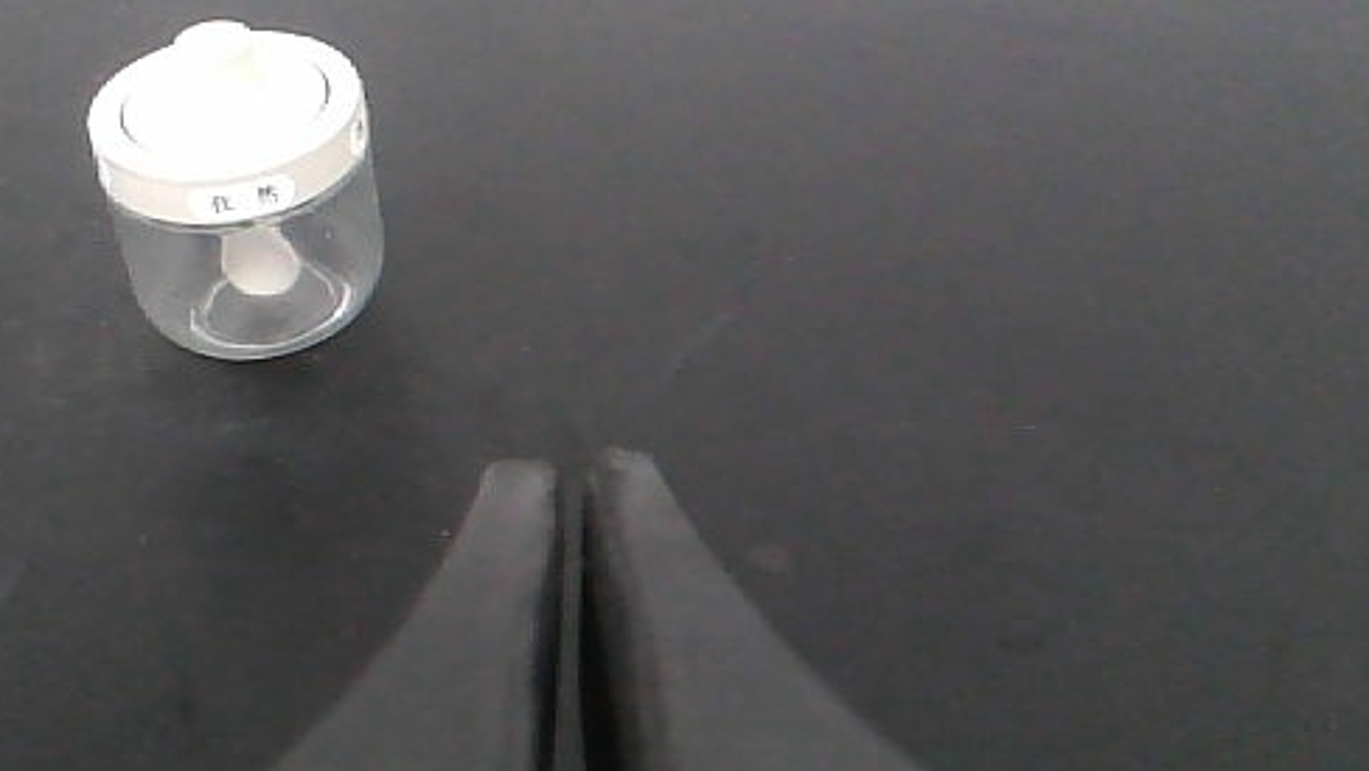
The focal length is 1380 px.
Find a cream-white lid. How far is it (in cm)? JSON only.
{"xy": [237, 121], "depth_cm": 40.1}
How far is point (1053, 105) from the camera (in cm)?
54.7
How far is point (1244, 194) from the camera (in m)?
0.501
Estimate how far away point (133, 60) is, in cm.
59.3
